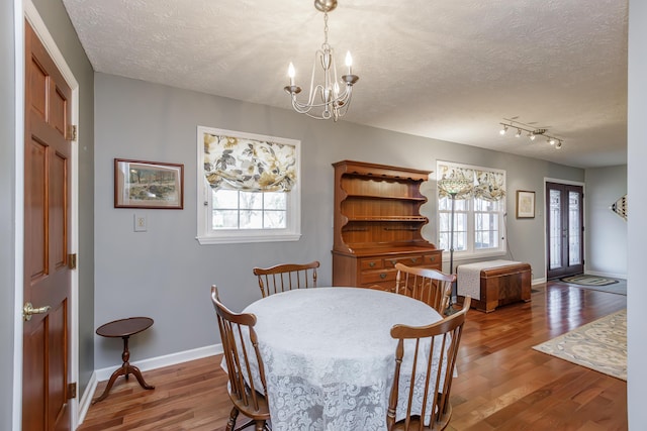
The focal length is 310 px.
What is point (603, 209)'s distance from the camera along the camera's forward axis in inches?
275

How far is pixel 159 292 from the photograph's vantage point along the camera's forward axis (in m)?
2.71

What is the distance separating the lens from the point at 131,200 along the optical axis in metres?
2.61

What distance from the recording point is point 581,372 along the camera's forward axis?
261 cm

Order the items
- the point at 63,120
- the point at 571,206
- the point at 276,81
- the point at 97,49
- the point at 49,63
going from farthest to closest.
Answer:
the point at 571,206
the point at 276,81
the point at 97,49
the point at 63,120
the point at 49,63

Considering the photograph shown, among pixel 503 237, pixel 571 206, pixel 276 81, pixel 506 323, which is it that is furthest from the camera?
pixel 571 206

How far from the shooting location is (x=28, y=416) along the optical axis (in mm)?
1240

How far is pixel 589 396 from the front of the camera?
2.28m

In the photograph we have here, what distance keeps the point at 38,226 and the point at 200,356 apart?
197 cm

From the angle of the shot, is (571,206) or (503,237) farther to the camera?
(571,206)

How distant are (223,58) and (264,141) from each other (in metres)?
1.00

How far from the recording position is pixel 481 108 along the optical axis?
332 centimetres

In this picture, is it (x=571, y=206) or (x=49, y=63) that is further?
(x=571, y=206)

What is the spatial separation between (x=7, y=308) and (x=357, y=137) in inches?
135

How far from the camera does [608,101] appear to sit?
10.2 ft

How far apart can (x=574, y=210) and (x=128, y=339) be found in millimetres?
8565

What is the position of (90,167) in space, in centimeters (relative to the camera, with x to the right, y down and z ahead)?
(-175, -37, 237)

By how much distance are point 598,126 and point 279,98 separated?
3977 mm

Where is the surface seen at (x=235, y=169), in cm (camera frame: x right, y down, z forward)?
(-86, -45, 306)

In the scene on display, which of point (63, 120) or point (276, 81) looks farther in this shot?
point (276, 81)

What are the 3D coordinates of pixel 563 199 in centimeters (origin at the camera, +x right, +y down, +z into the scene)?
(514, -35, 674)

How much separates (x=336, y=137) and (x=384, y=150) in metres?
0.78

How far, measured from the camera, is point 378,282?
3410 mm
